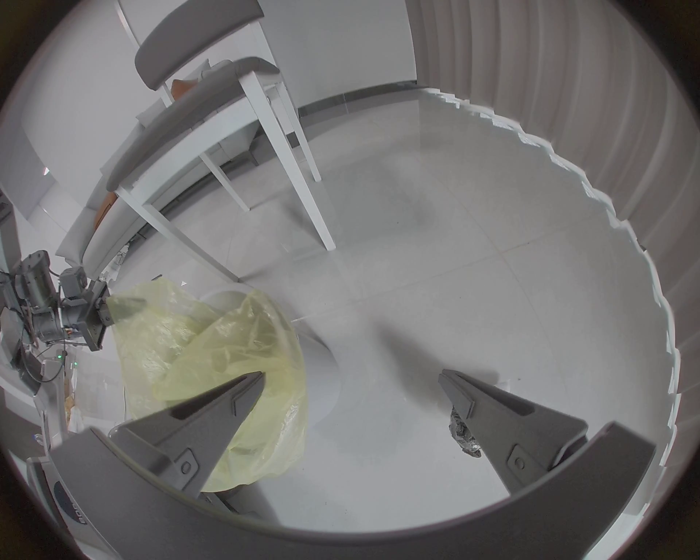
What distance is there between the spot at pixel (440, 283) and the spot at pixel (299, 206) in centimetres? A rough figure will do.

roughly 55cm

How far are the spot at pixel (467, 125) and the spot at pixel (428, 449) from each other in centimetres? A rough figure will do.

roughly 136cm

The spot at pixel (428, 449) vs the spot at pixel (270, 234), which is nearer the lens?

the spot at pixel (428, 449)

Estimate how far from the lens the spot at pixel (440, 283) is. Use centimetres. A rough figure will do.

roughly 40cm

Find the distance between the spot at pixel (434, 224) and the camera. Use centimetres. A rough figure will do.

roughly 48cm

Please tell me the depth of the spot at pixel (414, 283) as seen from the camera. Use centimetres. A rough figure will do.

roughly 42cm

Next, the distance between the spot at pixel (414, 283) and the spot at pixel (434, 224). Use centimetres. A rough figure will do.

roughly 19cm

